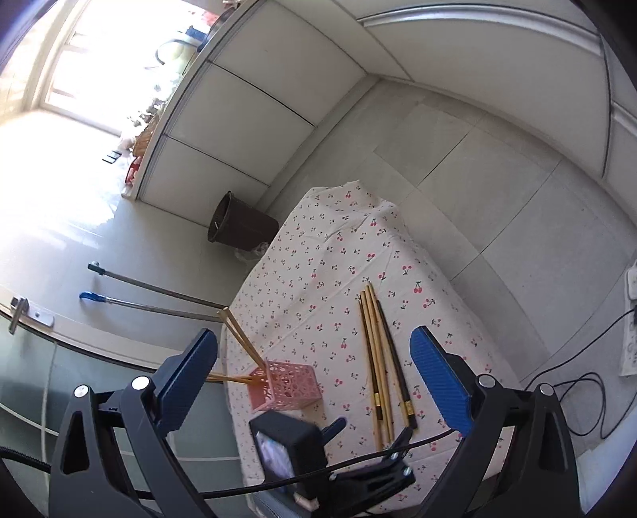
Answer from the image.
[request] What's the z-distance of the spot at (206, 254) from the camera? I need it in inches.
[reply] That's 47.0 in.
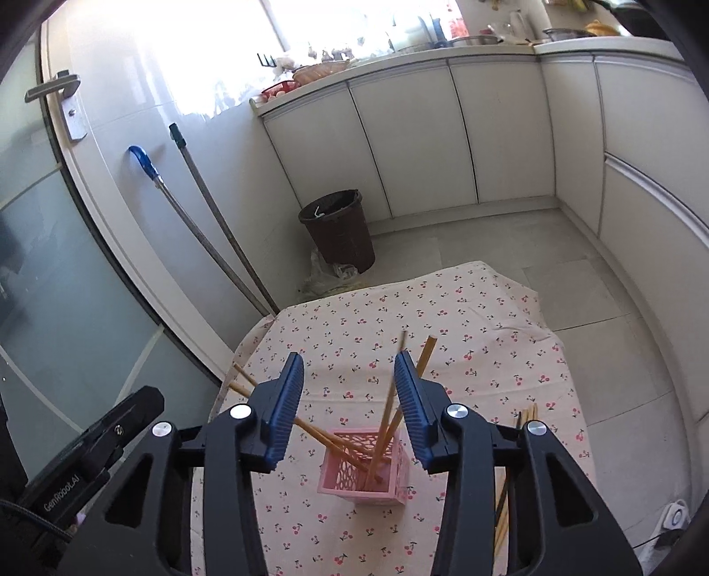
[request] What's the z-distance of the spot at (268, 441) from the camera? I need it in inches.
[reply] That's 2.8 in.
